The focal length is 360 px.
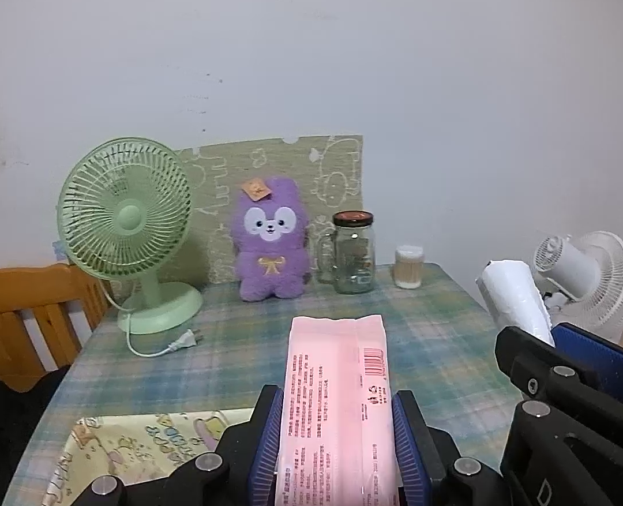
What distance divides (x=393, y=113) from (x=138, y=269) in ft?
1.78

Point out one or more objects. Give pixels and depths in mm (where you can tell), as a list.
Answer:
- fabric storage box [112,449]: 245 mm
- glass jar [354,253]
- small cotton-swab container [409,268]: 642 mm
- plaid tablecloth [227,363]: 470 mm
- purple plush toy [271,247]: 617 mm
- green desk fan [129,224]: 453 mm

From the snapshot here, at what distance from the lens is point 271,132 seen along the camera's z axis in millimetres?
649

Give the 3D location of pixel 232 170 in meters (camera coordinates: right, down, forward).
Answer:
(-0.152, -0.161, 0.662)

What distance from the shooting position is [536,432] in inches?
2.11

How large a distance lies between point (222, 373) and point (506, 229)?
0.71m

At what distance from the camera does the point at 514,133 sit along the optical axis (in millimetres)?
698

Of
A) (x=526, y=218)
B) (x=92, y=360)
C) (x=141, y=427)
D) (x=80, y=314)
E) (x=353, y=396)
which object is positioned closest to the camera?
(x=353, y=396)

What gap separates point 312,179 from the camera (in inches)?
27.14

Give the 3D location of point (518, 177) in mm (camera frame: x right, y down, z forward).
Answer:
(488, -196, 736)

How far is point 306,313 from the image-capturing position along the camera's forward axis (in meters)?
0.59

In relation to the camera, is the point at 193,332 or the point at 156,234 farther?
the point at 193,332

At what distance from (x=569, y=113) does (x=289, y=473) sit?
3.268ft

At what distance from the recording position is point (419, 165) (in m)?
0.70

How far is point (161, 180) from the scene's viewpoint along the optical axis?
1.580 ft

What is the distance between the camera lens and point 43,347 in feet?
2.27

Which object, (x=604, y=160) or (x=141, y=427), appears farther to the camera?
(x=604, y=160)

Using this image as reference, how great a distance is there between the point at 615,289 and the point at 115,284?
1087 millimetres
